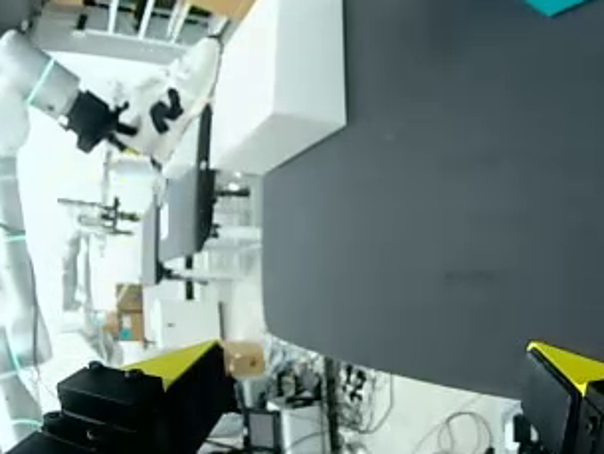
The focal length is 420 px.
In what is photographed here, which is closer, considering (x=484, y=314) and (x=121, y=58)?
(x=484, y=314)

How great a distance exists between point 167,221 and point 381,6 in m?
2.059

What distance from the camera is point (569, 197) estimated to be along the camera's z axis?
13.51 inches

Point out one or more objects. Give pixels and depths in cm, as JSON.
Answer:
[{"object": "white shoebox", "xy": [288, 70], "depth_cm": 66.5}]

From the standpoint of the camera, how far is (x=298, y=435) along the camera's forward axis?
1973 millimetres

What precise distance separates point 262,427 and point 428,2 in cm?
202.6

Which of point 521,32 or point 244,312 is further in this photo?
point 244,312

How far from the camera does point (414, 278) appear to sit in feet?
1.789

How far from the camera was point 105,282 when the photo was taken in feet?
13.131

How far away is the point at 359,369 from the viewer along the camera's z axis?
194.4 centimetres

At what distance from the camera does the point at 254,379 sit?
2.517 meters

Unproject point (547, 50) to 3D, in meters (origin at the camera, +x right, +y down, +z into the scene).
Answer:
(0.254, -0.187, 0.359)

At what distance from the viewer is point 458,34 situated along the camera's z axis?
1.564 feet

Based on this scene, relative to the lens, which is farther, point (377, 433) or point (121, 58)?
point (121, 58)

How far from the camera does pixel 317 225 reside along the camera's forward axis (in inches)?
30.91

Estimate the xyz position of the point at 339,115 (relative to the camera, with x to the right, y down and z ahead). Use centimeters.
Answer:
(6.2, -19.1, 70.6)

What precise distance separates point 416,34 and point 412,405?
4.918ft

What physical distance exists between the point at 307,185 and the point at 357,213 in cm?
18.6
